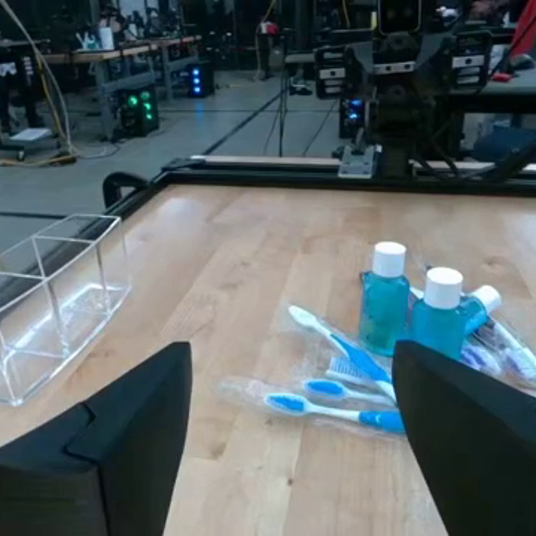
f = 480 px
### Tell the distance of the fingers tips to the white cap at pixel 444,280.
Roughly 236mm

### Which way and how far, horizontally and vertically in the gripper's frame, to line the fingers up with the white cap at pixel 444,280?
119mm to the right and 56mm down

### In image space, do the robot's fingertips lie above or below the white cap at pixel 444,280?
Below

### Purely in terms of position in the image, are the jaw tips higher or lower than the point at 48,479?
Higher

